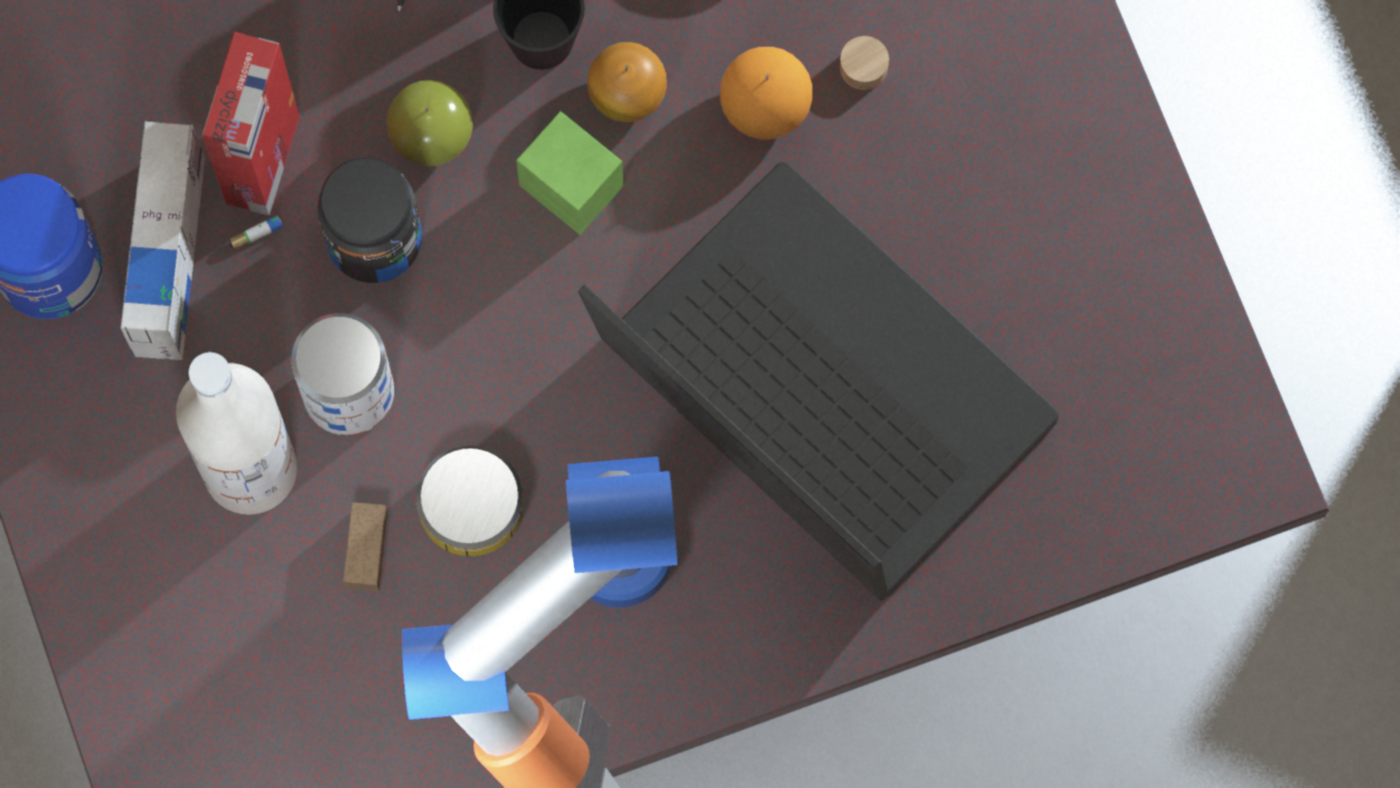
How far is the block @ (x=570, y=173) from where the picture was taken (m)? Answer: 3.34
For this photo, is the laptop @ (x=830, y=378) or point (x=624, y=781) closer to the camera? Answer: laptop @ (x=830, y=378)
Please tell me the depth of the can @ (x=343, y=374) as seen from the camera. Report lengths in m. Answer: 3.25
Which is closer to where the photo was taken from, point (x=768, y=733) or point (x=26, y=282)? Answer: point (x=26, y=282)
Now determine: point (x=1349, y=465) or the cylinder @ (x=864, y=62), which is farther from the camera? Answer: point (x=1349, y=465)
